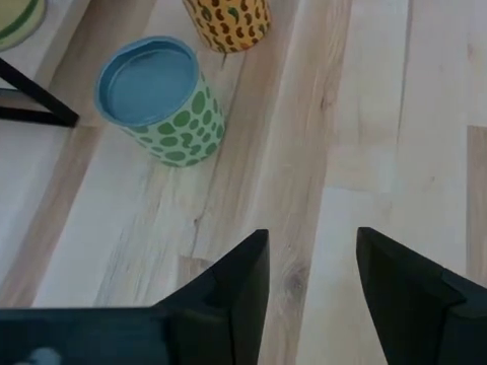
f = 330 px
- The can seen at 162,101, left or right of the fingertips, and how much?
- left: 81 millimeters
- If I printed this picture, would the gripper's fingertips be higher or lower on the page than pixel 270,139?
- lower
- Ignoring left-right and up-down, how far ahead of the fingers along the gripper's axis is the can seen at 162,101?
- approx. 101 millimeters
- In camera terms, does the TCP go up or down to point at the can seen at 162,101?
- up
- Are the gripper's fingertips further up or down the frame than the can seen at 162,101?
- down
